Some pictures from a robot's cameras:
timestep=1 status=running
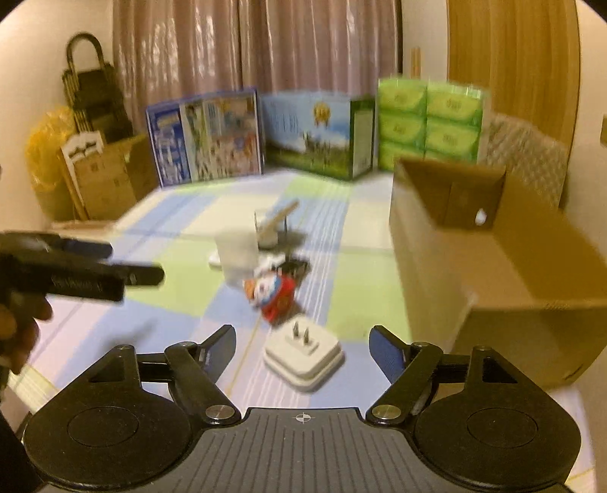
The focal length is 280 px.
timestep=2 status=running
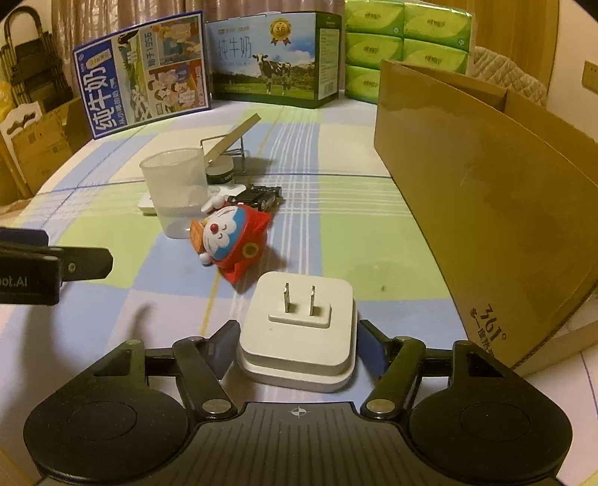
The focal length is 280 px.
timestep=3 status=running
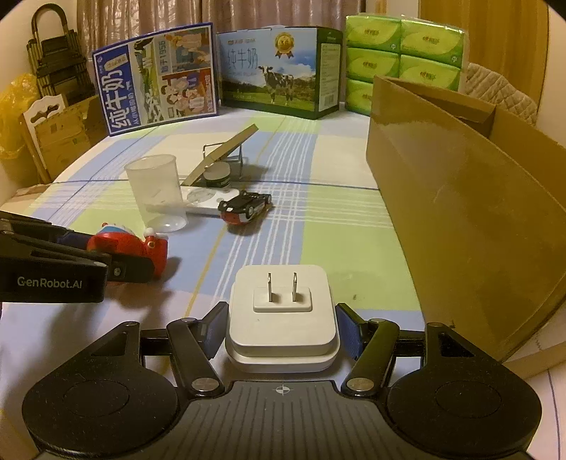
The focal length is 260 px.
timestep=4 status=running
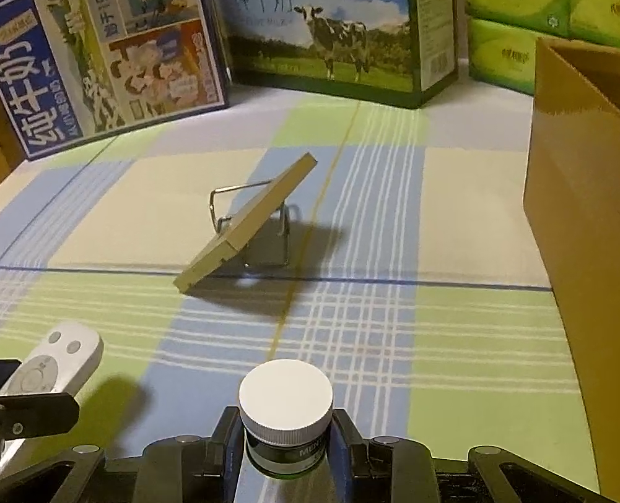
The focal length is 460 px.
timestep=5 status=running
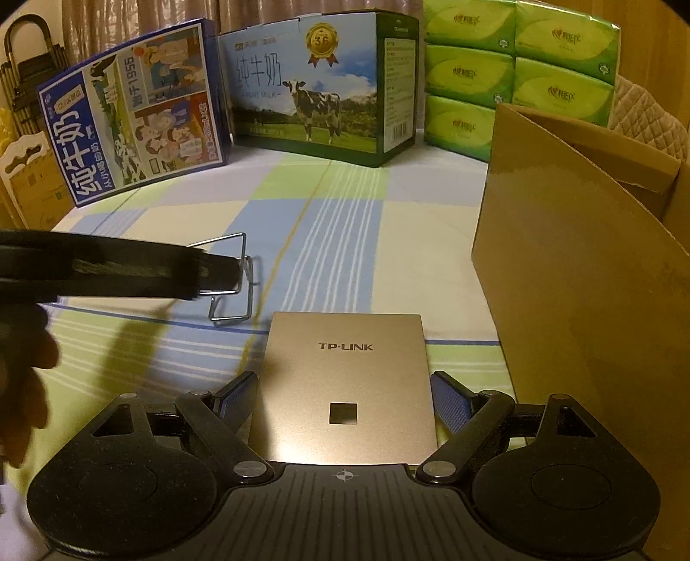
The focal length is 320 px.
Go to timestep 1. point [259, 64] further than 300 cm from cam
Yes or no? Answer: No.
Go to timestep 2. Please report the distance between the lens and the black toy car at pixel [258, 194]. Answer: About 23.7 cm.
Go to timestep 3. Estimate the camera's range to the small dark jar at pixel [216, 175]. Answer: About 28.0 cm.
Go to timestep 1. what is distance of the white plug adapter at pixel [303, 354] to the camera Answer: About 24.5 cm.
